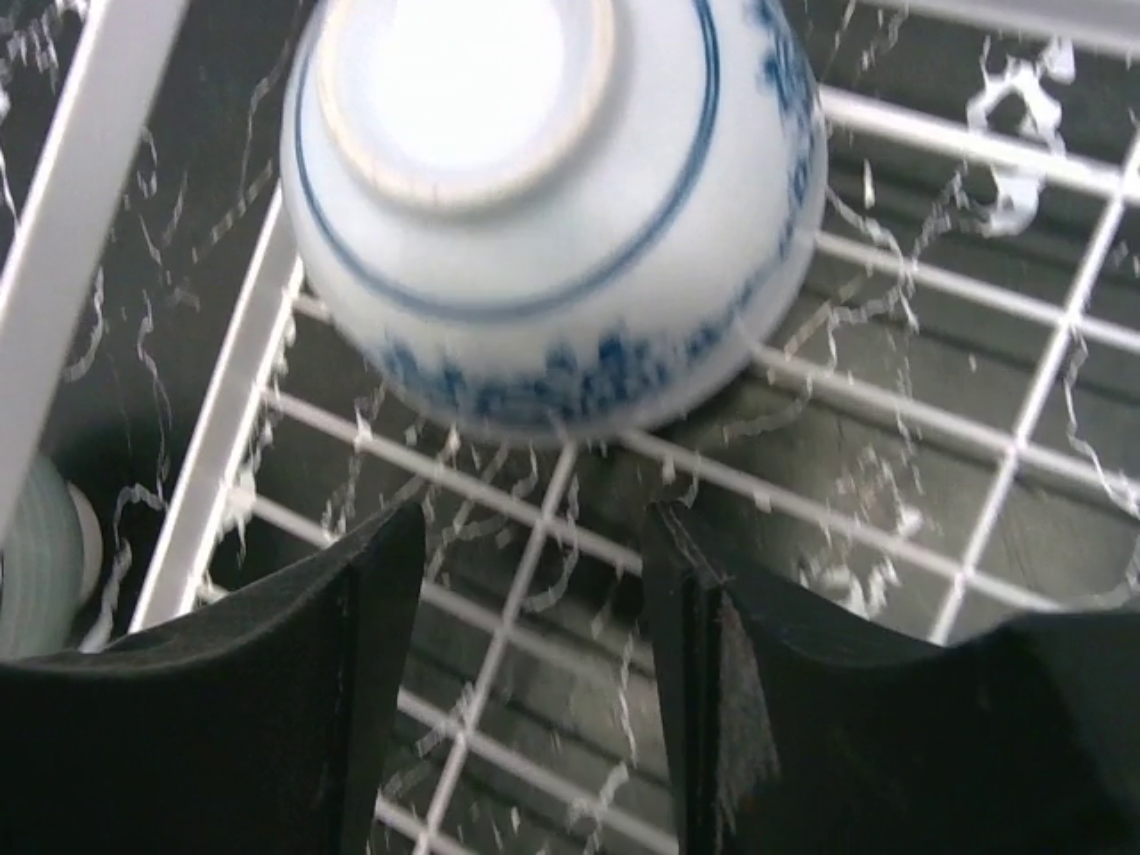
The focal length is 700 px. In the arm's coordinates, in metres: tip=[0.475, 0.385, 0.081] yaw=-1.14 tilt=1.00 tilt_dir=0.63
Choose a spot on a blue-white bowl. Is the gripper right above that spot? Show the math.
Blue-white bowl: at (556, 200)
Going straight down, the gripper lands at: (593, 509)
Gap right in the picture ~ 0.019 m, after correcting for the viewing angle (in raw pixels, the point is left of the landing spot)
Gap up in the picture ~ 0.048 m
Picture right, in the arm's axes = (cos(yaw), sin(yaw)) = (cos(-1.14), sin(-1.14)) = (0.418, -0.909)
Picture up, in the arm's axes = (-sin(yaw), cos(yaw)) = (0.909, 0.418)
Move = gap right * picture right + gap up * picture up = 0.019 * (0.418, -0.909) + 0.048 * (0.909, 0.418) = (0.052, 0.003) m
New position = tip + move = (0.475, 0.385) + (0.052, 0.003) = (0.527, 0.388) m
Distance to move = sqrt(0.052**2 + 0.003**2) = 0.052 m
Lined up (within 0.02 m)? 0.052 >= 0.02, so no
